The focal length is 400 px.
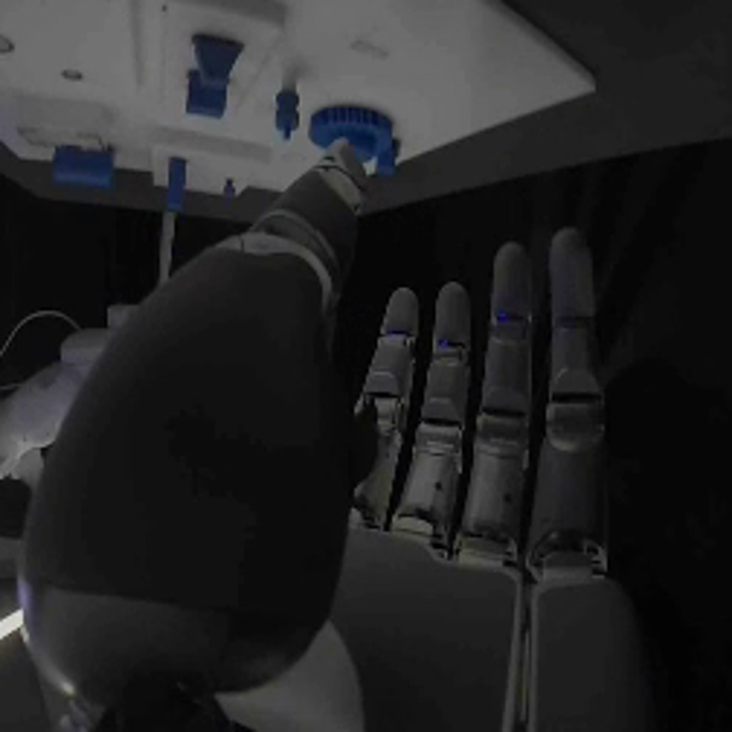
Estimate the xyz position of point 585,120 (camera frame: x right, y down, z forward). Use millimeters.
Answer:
(154, -126, 229)

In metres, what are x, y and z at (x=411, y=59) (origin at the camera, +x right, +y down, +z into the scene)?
(0.026, -0.125, 0.181)

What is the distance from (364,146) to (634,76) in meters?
0.176

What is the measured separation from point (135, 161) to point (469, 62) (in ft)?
1.148

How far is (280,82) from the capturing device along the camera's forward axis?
0.207 m

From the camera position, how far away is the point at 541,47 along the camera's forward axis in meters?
0.157

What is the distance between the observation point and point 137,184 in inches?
19.54

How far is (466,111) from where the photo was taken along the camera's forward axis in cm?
23.5

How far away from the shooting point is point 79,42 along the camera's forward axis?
0.132 meters

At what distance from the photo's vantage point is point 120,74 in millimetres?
168

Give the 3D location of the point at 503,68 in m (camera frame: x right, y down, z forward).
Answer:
(0.076, -0.122, 0.180)

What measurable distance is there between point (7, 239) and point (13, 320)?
256 mm

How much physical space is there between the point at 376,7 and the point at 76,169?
0.317m

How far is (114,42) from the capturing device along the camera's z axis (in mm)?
138

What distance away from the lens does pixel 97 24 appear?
12.3 cm

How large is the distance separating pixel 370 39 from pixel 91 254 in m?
1.416

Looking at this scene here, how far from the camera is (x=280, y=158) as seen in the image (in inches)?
13.54
